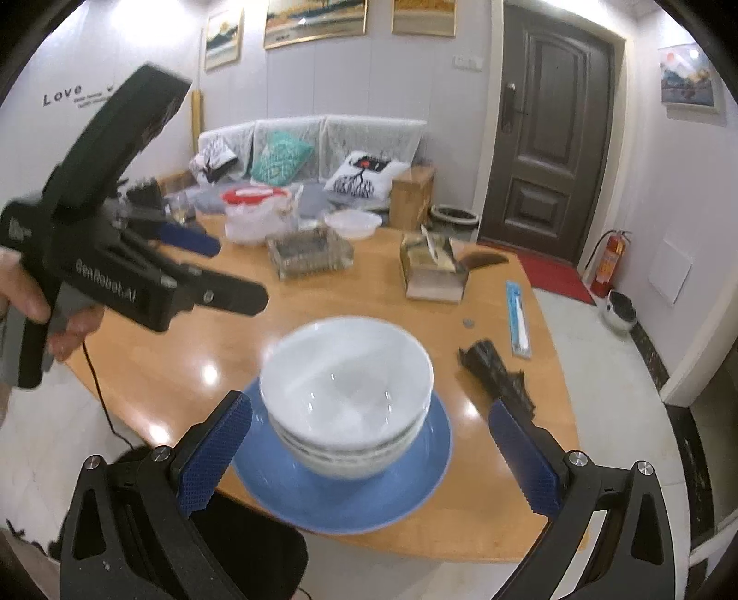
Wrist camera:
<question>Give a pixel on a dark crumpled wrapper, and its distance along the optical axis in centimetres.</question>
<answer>x=496, y=374, 33 centimetres</answer>
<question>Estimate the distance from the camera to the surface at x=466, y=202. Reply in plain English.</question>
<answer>I'd say 173 centimetres.</answer>
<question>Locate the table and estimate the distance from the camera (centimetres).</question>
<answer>x=193, y=350, 37 centimetres</answer>
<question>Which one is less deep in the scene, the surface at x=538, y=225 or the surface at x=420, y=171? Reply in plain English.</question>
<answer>The surface at x=420, y=171, by the look of it.</answer>
